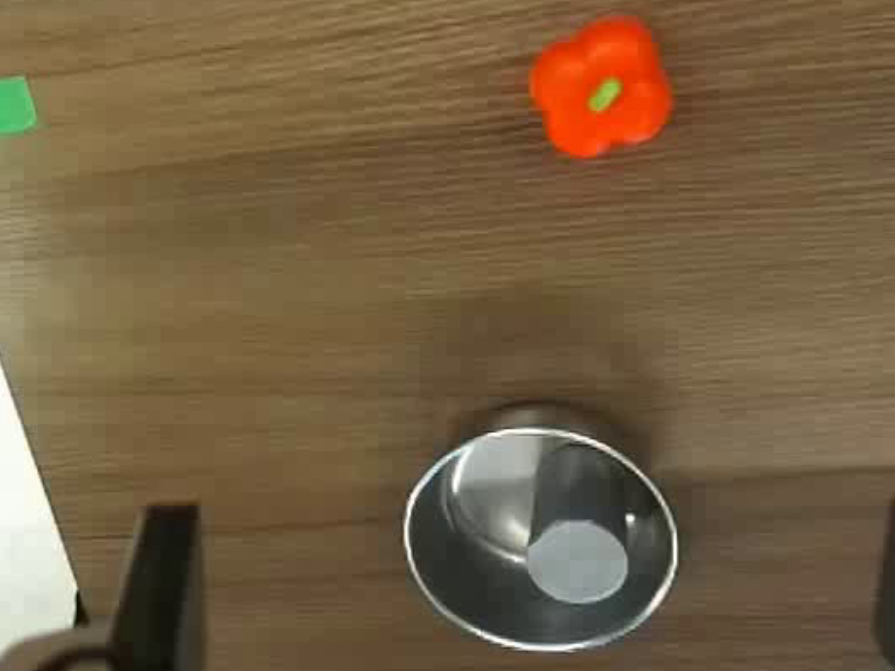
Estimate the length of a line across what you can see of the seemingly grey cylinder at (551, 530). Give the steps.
Physical size ~ 11.2 cm
Edge pixels: (452, 619), (633, 458)
Size in the image = sqrt((633 - 452)**2 + (619 - 458)**2) = 242 px
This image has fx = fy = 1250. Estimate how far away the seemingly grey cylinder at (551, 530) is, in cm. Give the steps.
Depth = focal length * physical size / size in the image = 1250 * 11.2 / 242 = 57.9 cm
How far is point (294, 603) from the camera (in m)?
0.672
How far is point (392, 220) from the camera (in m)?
0.551
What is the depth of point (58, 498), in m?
0.665
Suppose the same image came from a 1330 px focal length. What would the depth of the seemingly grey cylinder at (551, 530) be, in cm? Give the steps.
Depth = focal length * physical size / size in the image = 1330 * 11.2 / 242 = 61.6 cm
